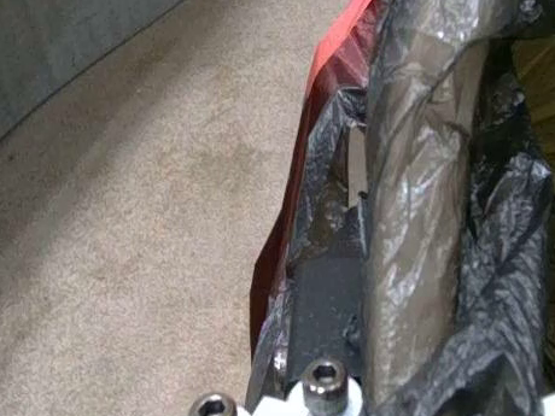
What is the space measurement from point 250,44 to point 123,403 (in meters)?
0.412

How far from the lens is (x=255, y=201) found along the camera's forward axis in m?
0.655

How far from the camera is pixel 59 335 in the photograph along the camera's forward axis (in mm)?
599

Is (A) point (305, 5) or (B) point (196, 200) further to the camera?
(A) point (305, 5)

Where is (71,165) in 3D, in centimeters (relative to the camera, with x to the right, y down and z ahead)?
(-24.3, -3.8, 73.0)

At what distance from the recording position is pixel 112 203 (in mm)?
684

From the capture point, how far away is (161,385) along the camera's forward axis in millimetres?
554

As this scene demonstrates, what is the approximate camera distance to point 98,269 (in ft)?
2.089

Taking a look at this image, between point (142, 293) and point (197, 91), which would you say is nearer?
point (142, 293)

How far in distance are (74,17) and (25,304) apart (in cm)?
30.9

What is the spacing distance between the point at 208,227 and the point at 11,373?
0.213 m

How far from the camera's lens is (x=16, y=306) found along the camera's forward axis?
62.6cm

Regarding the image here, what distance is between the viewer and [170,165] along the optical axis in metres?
0.704

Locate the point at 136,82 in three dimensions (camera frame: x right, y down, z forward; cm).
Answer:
(-18.4, -12.5, 80.2)

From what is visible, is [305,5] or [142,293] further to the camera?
[305,5]

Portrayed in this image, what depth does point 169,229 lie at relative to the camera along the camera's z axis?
25.62 inches

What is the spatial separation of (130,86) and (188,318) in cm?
30.9
